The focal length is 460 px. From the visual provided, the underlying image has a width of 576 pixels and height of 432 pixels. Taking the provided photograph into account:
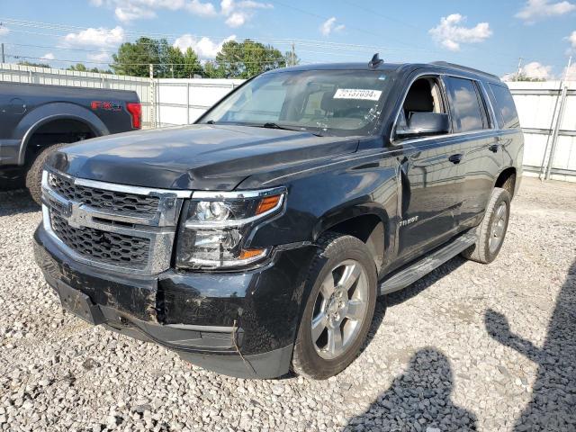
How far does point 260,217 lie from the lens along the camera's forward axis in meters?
2.12

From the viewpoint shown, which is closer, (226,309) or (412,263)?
(226,309)

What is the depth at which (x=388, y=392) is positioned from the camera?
278 cm

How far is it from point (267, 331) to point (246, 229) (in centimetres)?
51

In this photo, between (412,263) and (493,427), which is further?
(412,263)

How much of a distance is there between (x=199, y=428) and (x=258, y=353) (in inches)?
22.5

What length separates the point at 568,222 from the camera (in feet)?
25.1

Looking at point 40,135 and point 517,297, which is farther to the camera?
point 40,135

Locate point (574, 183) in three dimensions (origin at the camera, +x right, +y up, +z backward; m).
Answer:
(7.91, 0.91, -12.70)

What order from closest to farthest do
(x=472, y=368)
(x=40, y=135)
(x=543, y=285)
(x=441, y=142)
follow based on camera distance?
1. (x=472, y=368)
2. (x=441, y=142)
3. (x=543, y=285)
4. (x=40, y=135)

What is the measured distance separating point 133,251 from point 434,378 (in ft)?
6.66

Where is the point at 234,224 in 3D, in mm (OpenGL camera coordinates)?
(-241, -39, -2074)

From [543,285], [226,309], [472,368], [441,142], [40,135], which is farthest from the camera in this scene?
[40,135]

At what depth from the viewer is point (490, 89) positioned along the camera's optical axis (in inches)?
195

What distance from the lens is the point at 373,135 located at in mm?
3084

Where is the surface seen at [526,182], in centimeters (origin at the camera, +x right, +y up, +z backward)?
(651, 92, -1254)

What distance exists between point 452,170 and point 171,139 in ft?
7.58

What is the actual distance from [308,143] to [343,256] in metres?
0.72

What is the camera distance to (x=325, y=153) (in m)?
2.69

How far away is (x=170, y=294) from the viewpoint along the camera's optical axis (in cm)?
211

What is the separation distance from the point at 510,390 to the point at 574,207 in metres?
7.80

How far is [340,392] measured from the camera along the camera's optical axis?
274cm

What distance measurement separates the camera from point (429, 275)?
4742 millimetres
